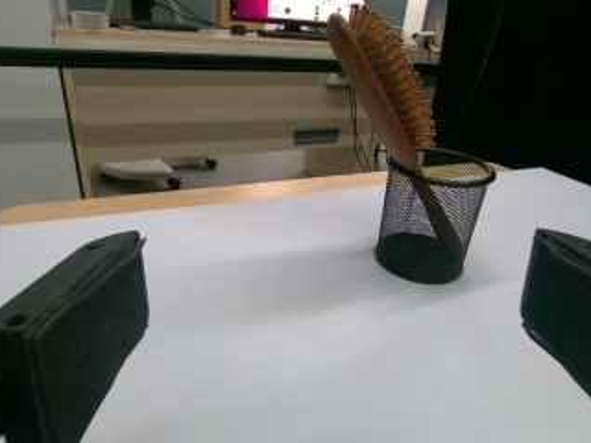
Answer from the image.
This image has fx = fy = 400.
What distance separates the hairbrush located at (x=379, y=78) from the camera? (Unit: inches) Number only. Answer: 11.2
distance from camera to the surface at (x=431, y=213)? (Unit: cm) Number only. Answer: 32.4
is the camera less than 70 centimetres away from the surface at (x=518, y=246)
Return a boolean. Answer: true
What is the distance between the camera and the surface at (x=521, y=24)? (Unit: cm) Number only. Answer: 137.1
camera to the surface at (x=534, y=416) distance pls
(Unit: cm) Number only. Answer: 23.8
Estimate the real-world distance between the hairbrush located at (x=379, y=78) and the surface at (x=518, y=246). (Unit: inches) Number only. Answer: 10.4
